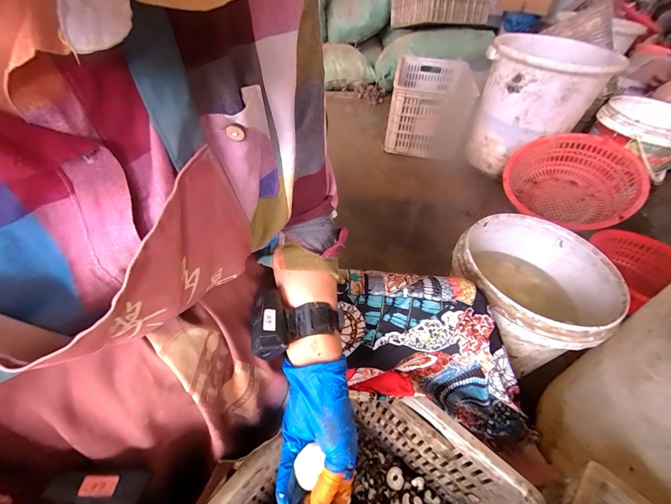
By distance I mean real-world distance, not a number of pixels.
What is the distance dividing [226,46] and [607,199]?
4.734ft

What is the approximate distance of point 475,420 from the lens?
1.697 ft

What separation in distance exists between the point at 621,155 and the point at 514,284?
829mm

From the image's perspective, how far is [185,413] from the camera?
11.37 inches

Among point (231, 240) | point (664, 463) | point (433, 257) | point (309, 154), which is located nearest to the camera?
point (231, 240)

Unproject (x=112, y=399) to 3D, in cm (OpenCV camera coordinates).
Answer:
(-18.8, 12.4, 24.8)

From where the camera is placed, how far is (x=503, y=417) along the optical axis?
0.50 meters

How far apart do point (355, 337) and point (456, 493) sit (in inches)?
14.04

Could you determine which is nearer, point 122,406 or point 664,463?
point 122,406

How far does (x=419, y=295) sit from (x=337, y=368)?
18.1cm

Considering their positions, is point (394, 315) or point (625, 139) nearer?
point (394, 315)

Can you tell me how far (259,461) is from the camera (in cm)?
37.3

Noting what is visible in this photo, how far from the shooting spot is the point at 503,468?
0.38m

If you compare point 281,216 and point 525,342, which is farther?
point 525,342

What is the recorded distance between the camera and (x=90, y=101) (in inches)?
5.67

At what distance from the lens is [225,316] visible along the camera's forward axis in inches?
11.74

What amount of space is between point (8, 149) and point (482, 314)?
1.567 feet

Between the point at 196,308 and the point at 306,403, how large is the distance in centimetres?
14.1

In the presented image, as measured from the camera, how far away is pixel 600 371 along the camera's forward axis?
0.50 meters

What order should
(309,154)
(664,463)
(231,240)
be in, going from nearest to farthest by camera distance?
(231,240)
(309,154)
(664,463)

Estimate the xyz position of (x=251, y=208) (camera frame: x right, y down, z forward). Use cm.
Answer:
(-6.8, -3.6, 24.0)

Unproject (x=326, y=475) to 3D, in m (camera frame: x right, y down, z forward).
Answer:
(-0.008, 0.202, 0.266)

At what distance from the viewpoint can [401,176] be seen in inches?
59.40
